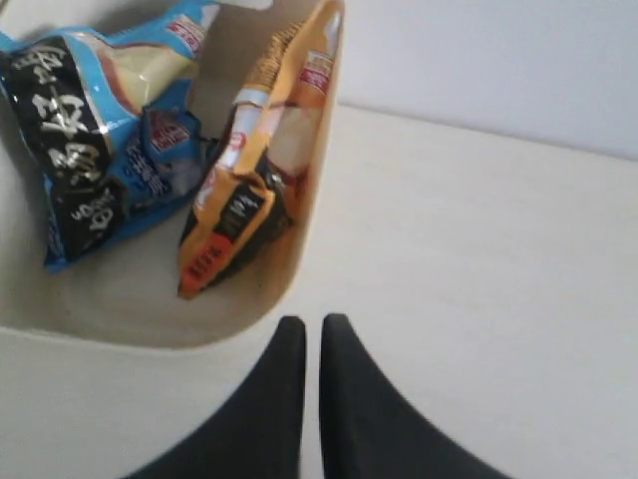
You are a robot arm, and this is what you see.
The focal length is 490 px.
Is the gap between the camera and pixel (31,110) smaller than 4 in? No.
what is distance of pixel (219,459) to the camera Approx. 2.4 in.
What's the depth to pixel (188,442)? Approx. 2.6 in.
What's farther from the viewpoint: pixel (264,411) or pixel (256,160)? Pixel (256,160).
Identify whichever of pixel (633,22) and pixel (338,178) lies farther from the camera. Pixel (338,178).
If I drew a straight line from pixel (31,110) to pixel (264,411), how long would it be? Approx. 9.5 in.
